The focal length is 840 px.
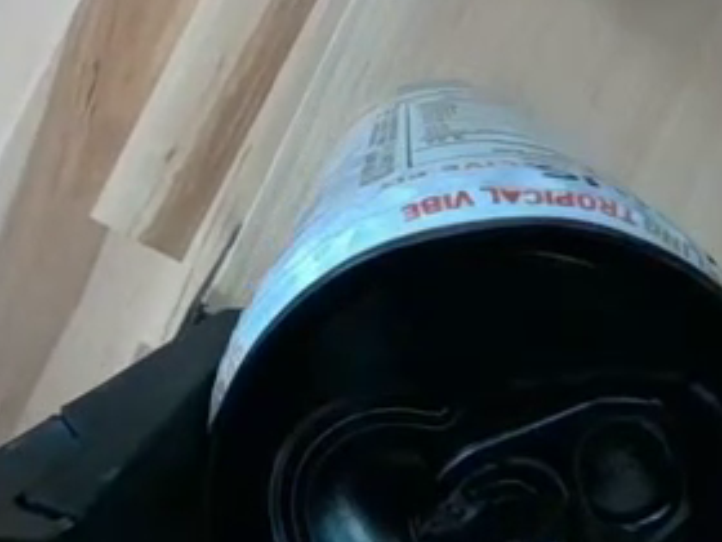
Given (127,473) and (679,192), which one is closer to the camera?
(127,473)

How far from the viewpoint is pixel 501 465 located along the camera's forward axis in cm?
7.7

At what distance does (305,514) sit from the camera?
0.08 m

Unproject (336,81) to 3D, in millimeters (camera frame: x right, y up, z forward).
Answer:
(-6, 51, 221)

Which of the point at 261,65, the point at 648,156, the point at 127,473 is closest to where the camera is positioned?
the point at 127,473

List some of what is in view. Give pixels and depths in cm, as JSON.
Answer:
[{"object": "tall white can", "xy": [462, 181], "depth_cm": 8.6}]

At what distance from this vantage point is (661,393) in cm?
7.7

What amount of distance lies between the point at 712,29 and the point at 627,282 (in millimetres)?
180

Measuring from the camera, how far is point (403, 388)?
0.08 meters

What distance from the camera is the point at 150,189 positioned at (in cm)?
36.9

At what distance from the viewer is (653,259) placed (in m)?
0.07

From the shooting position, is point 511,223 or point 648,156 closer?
point 511,223

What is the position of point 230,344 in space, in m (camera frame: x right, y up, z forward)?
(-0.013, -0.007, 0.088)

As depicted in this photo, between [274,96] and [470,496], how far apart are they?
1.006ft

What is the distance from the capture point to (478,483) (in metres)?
0.08

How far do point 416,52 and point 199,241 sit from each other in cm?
18.2

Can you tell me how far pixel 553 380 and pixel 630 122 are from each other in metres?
0.17

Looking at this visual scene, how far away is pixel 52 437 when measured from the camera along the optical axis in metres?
0.07
